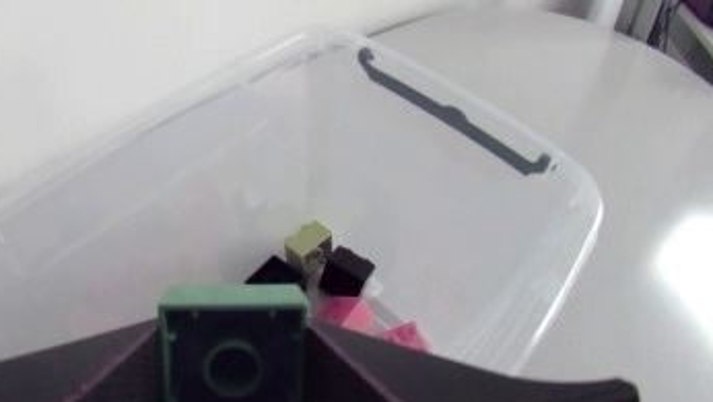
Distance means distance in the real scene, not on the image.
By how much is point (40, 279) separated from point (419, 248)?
0.942 feet

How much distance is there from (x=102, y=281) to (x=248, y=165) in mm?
107

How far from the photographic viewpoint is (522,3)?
2.899 ft

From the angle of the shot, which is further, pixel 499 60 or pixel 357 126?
pixel 499 60

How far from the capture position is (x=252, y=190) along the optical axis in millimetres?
284

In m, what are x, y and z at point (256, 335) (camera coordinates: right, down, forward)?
(-0.020, 0.028, 0.094)

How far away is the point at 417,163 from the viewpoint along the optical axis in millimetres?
272

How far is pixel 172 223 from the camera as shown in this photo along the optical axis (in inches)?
9.33

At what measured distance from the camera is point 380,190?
0.992 feet

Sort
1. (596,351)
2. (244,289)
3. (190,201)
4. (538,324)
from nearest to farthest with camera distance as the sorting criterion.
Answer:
(244,289) < (538,324) < (190,201) < (596,351)

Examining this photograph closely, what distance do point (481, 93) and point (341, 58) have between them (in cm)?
32.4

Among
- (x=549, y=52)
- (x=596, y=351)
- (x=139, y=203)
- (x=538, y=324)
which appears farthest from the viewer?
(x=549, y=52)

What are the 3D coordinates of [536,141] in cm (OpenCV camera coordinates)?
(9.0, -2.8, 21.8)

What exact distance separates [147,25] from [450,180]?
30.9cm

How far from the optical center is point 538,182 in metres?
0.223

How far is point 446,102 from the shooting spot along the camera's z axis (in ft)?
0.803

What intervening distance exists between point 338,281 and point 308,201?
63 mm

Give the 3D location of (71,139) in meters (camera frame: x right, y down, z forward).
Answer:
(-0.274, -0.063, 0.390)

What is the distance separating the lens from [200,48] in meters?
0.440

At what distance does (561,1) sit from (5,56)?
116.5 centimetres

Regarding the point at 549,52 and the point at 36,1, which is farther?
the point at 549,52

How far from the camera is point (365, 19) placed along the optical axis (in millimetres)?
591
